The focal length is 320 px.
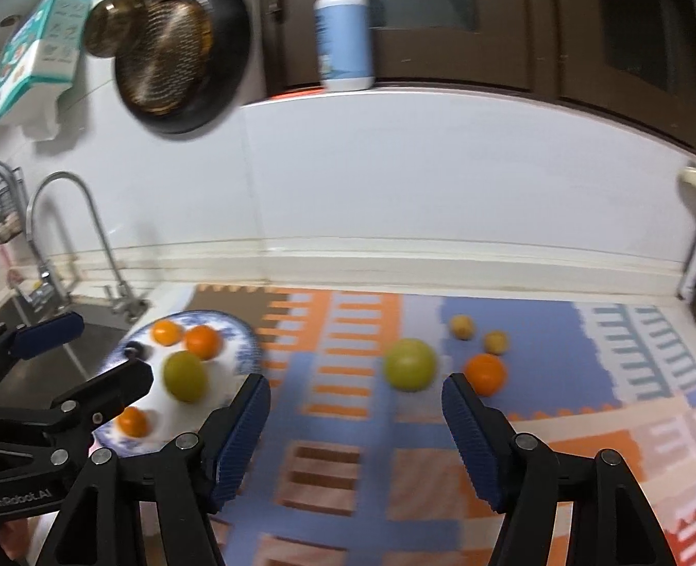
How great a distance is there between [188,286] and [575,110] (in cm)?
59.6

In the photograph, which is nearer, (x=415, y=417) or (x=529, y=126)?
(x=415, y=417)

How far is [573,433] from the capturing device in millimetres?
203

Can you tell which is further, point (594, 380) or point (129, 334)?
point (129, 334)

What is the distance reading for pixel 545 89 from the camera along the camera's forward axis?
303 millimetres

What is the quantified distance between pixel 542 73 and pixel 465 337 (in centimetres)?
36.2

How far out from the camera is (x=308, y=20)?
0.307 meters

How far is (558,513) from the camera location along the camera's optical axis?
149 mm

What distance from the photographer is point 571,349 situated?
285 mm

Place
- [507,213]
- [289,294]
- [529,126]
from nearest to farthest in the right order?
[529,126] < [507,213] < [289,294]

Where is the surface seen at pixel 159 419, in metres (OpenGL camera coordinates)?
(-0.182, -0.129, -0.245)

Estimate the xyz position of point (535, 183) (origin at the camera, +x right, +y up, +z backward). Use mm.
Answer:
(225, 122, -323)

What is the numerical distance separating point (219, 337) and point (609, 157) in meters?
0.522

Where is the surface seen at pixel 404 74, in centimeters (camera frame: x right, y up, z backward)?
(6.9, 26.5, -33.6)

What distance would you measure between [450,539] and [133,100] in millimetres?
551

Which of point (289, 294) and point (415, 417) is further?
point (289, 294)

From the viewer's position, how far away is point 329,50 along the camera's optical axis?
0.286 m

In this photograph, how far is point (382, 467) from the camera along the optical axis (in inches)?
8.30

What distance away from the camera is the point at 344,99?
30.9cm

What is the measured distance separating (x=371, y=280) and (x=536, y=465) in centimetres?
36.1

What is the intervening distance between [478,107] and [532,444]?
337 millimetres

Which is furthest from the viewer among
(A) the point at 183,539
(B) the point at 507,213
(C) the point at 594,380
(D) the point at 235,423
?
(B) the point at 507,213

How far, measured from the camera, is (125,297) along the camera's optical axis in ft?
1.304
